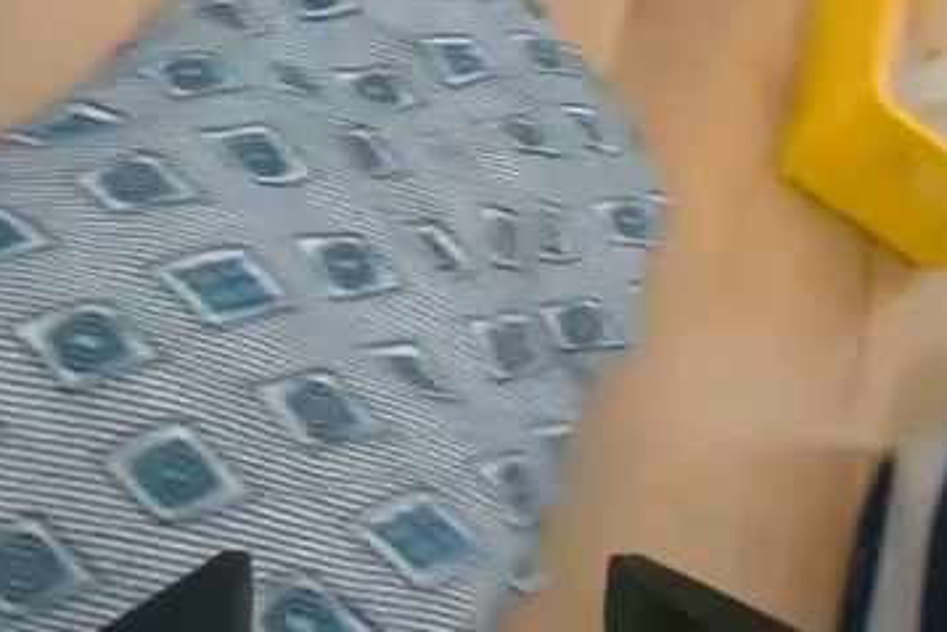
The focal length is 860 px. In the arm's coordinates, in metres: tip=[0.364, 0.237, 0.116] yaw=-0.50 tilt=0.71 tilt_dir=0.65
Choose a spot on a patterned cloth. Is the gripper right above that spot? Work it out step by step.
Patterned cloth: at (231, 326)
Spot straight below the gripper: (309, 615)
Offset right in the image ≈ -0.018 m
Offset up in the image ≈ 0.058 m
Image right, in the arm's axes = (cos(yaw), sin(yaw)) = (cos(-0.50), sin(-0.50)) = (0.878, -0.479)
Image up, in the arm's axes = (-sin(yaw), cos(yaw)) = (0.479, 0.878)
Move = offset right × image right + offset up × image up = -0.018 × (0.878, -0.479) + 0.058 × (0.479, 0.878) = (0.012, 0.060) m
Goal = tip + move = (0.364, 0.237) + (0.012, 0.060) = (0.376, 0.297) m
Distance to move = √(0.012² + 0.060²) = 0.061 m
Lined up (within 0.02 m)? 0.061 ≥ 0.02, so no
